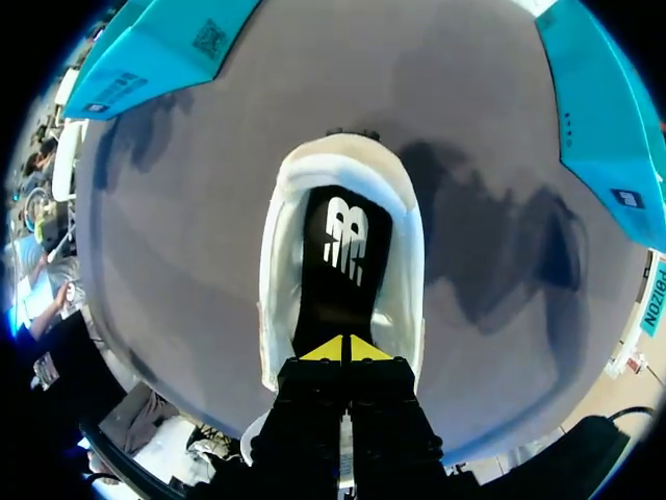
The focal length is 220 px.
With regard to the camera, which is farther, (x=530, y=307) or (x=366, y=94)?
(x=530, y=307)

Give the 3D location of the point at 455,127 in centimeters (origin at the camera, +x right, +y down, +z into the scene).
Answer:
(9.6, -11.5, 15.5)

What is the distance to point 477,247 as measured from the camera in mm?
181

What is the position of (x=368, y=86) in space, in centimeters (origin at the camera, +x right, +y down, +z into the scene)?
(1.9, -15.0, 15.2)

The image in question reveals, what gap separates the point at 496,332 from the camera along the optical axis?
0.662 ft

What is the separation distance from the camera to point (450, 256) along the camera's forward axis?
18.5 cm

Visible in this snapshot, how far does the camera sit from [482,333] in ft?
0.67

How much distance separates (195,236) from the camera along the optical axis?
0.648 feet

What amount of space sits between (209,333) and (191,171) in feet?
0.65

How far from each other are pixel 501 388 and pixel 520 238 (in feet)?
0.76

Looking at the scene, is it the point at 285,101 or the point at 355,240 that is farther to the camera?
the point at 285,101

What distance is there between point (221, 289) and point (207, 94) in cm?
22.4

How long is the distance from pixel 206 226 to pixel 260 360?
168mm

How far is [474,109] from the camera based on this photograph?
0.15 metres

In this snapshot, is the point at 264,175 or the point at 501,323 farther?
the point at 501,323

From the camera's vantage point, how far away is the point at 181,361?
256 millimetres

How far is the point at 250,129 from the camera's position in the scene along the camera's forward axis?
0.17 meters

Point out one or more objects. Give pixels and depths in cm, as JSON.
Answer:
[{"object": "black insole", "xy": [338, 245], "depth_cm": 13.5}]
